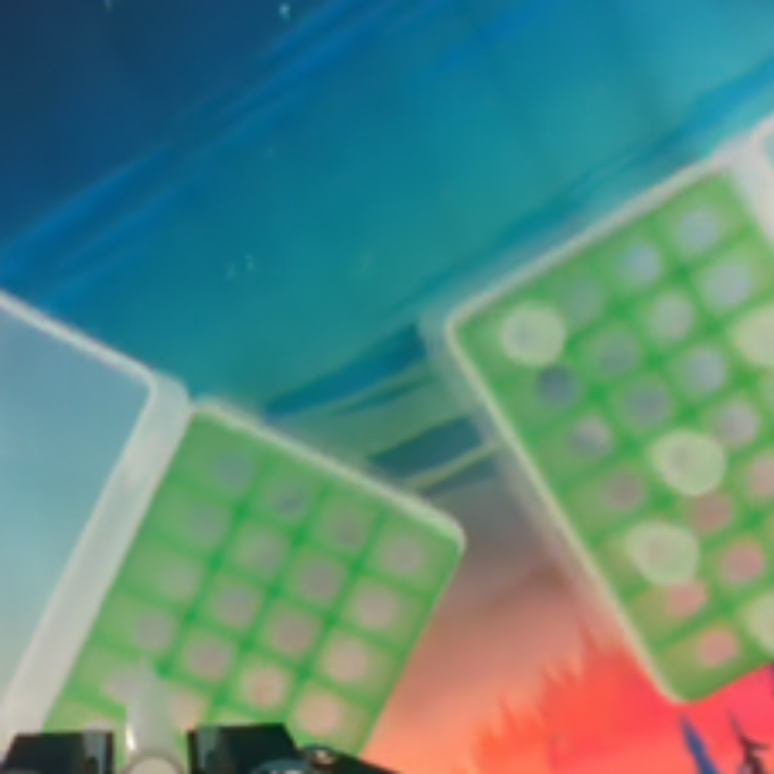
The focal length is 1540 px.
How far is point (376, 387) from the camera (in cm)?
55.9
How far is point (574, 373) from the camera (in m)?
0.42
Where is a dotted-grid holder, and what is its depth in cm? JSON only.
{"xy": [284, 571], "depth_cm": 43.2}
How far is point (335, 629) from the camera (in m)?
0.43
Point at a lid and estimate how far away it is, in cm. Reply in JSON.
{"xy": [5, 441], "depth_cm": 56.6}
